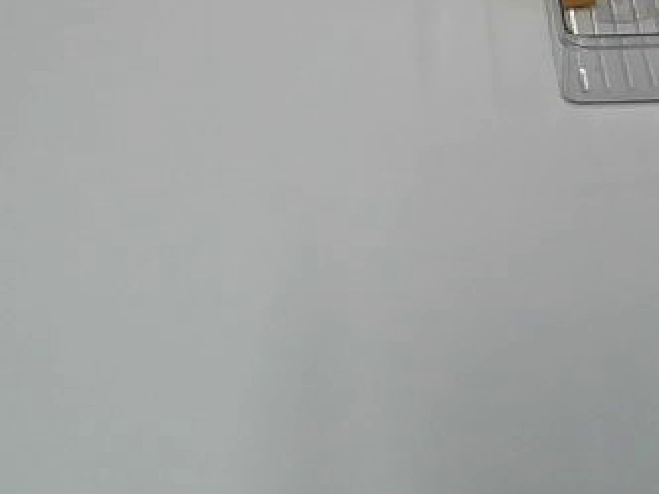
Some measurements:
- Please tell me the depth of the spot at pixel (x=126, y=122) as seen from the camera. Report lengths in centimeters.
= 47.3
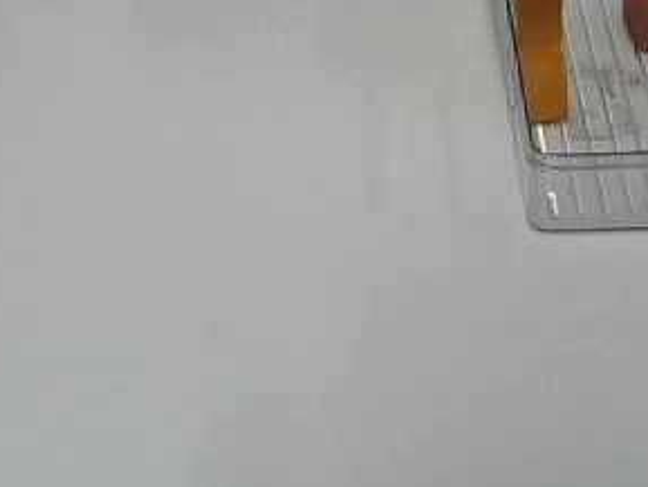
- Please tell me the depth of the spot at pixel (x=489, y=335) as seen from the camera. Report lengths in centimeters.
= 43.5
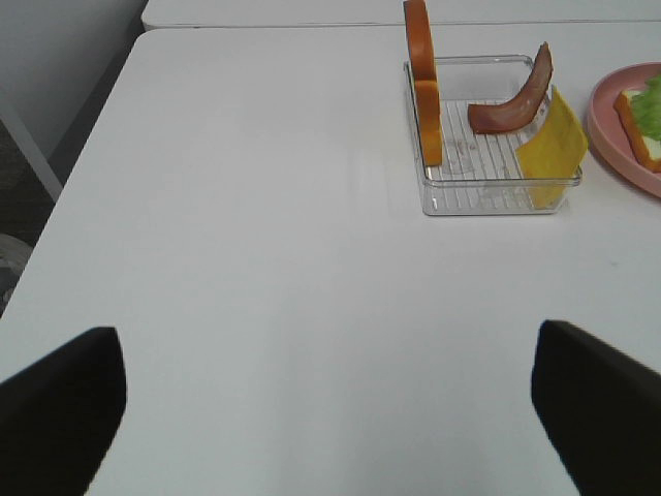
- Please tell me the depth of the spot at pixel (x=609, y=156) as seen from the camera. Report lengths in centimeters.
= 49.4
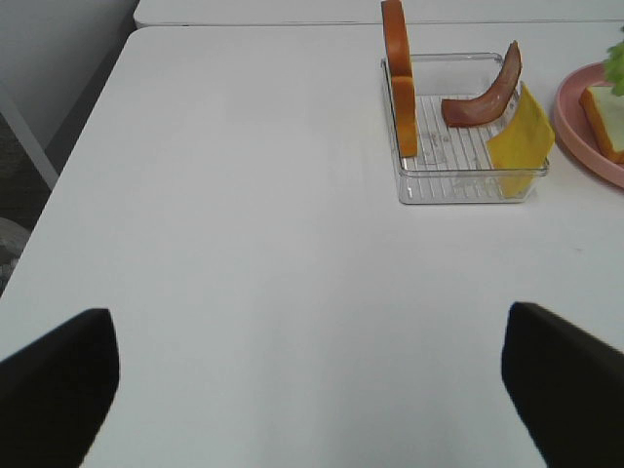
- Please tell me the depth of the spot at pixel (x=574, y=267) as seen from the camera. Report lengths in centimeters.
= 41.9
